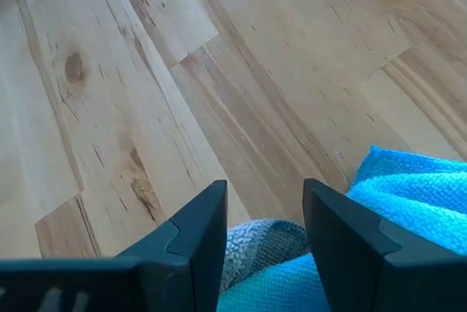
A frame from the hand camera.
[request] Suppose a camera move to centre the blue towel near [466, 204] is too large. Which side of centre will the blue towel near [466, 204] end up on, left or right?
[reply] left
[request] Moving the blue towel near [466, 204] away from the photo's centre by pulling: which side is the puller on, left or right?
[reply] right
